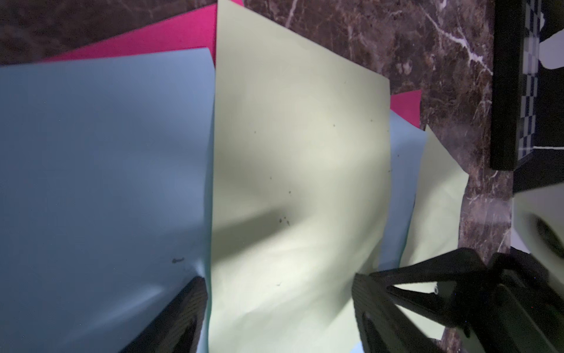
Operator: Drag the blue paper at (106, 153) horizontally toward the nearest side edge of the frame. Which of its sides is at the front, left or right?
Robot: left
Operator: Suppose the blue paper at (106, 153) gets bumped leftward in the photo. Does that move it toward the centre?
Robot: no
